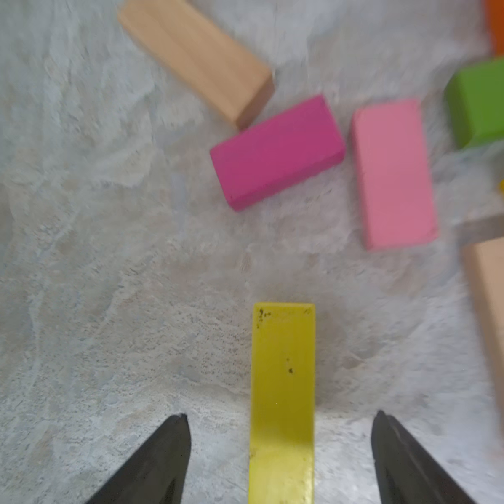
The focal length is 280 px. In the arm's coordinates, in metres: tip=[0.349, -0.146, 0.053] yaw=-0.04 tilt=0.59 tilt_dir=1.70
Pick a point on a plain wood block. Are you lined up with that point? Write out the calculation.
Plain wood block: at (184, 41)
Going straight down, the gripper lands at: (288, 398)
Offset right in the picture ≈ -0.048 m
Offset up in the picture ≈ 0.158 m
Picture right, in the arm's axes = (cos(yaw), sin(yaw)) = (cos(-0.04), sin(-0.04)) = (0.999, -0.040)
Picture up, in the arm's axes = (-sin(yaw), cos(yaw)) = (0.040, 0.999)
Move = offset right × picture right + offset up × picture up = -0.048 × (0.999, -0.040) + 0.158 × (0.040, 0.999) = (-0.042, 0.160) m
New position = tip + move = (0.349, -0.146) + (-0.042, 0.160) = (0.307, 0.014) m
Distance to move = √((-0.042)² + 0.160²) = 0.165 m
Lined up (within 0.02 m)? 0.165 ≥ 0.02, so no
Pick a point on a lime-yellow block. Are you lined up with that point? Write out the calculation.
Lime-yellow block: at (282, 365)
Going straight down, the gripper lands at: (288, 398)
Offset right in the picture ≈ -0.001 m
Offset up in the picture ≈ 0.012 m
Picture right, in the arm's axes = (cos(yaw), sin(yaw)) = (cos(-0.04), sin(-0.04)) = (0.999, -0.040)
Picture up, in the arm's axes = (-sin(yaw), cos(yaw)) = (0.040, 0.999)
Move = offset right × picture right + offset up × picture up = -0.001 × (0.999, -0.040) + 0.012 × (0.040, 0.999) = (-0.001, 0.012) m
New position = tip + move = (0.349, -0.146) + (-0.001, 0.012) = (0.348, -0.134) m
Distance to move = √((-0.001)² + 0.012²) = 0.012 m
Lined up (within 0.02 m)? 0.012 < 0.02, so yes
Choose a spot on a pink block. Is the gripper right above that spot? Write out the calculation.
Pink block: at (291, 146)
Going straight down, the gripper lands at: (288, 398)
Offset right in the picture ≈ 0.003 m
Offset up in the picture ≈ 0.103 m
Picture right, in the arm's axes = (cos(yaw), sin(yaw)) = (cos(-0.04), sin(-0.04)) = (0.999, -0.040)
Picture up, in the arm's axes = (-sin(yaw), cos(yaw)) = (0.040, 0.999)
Move = offset right × picture right + offset up × picture up = 0.003 × (0.999, -0.040) + 0.103 × (0.040, 0.999) = (0.007, 0.103) m
New position = tip + move = (0.349, -0.146) + (0.007, 0.103) = (0.356, -0.043) m
Distance to move = √(0.007² + 0.103²) = 0.103 m
Lined up (within 0.02 m)? 0.103 ≥ 0.02, so no
